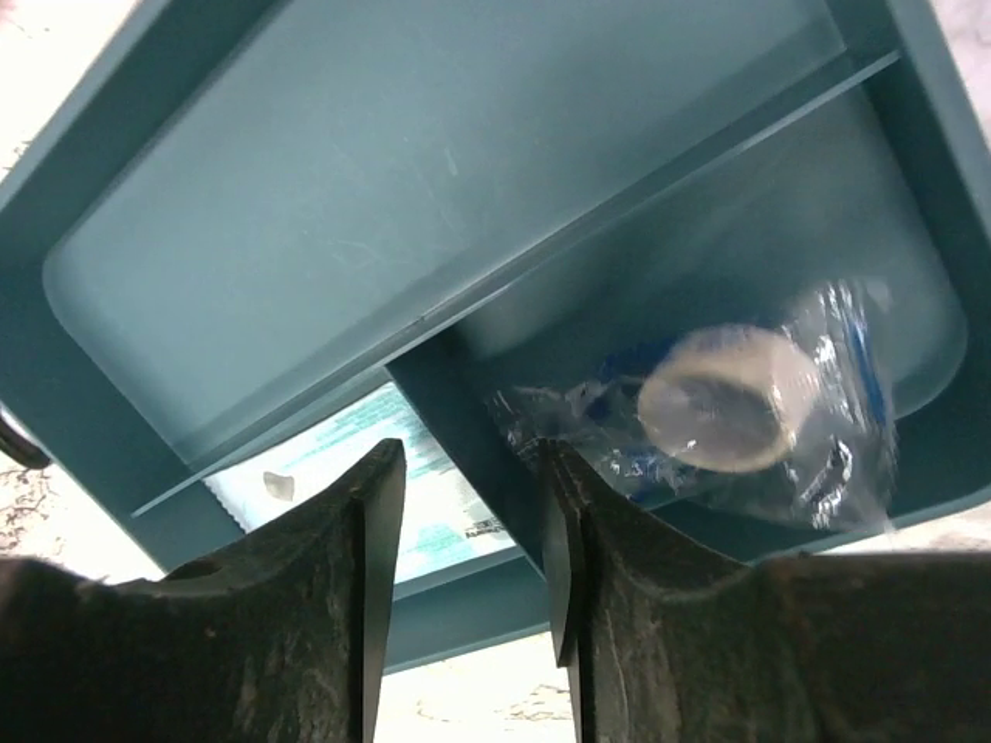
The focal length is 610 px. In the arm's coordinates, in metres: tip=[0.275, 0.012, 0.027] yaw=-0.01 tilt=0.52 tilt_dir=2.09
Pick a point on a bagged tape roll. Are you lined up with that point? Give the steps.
Bagged tape roll: at (723, 406)
Going straight down, the gripper lands at: (470, 449)
Error right in the image ≈ 0.055 m
Error up in the image ≈ 0.025 m
Image right, in the arm's axes = (cos(yaw), sin(yaw)) = (cos(-0.01), sin(-0.01)) = (1.000, -0.010)
Image up, in the arm's axes = (-sin(yaw), cos(yaw)) = (0.010, 1.000)
Move = error right × image right + error up × image up = 0.055 × (1.000, -0.010) + 0.025 × (0.010, 1.000) = (0.055, 0.024) m
New position = tip + move = (0.275, 0.012) + (0.055, 0.024) = (0.330, 0.036) m
Length of the move = √(0.055² + 0.024²) = 0.060 m
Lined up (within 0.02 m)? 0.060 ≥ 0.02, so no
